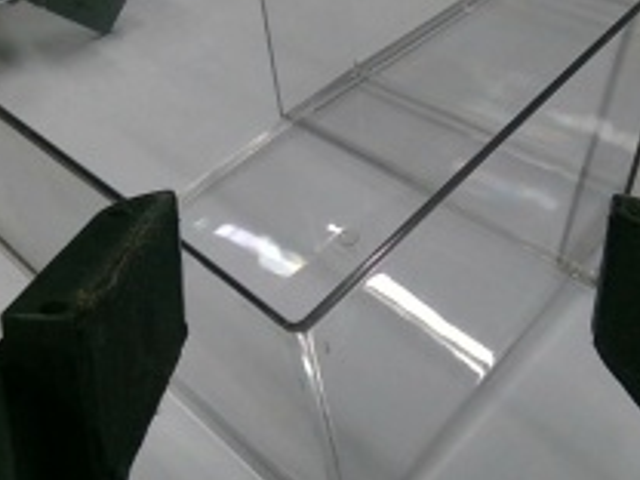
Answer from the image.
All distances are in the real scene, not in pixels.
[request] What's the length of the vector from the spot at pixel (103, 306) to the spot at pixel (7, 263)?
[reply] Approx. 20.4 centimeters
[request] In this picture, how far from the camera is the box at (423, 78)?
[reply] Approx. 28.3 centimeters
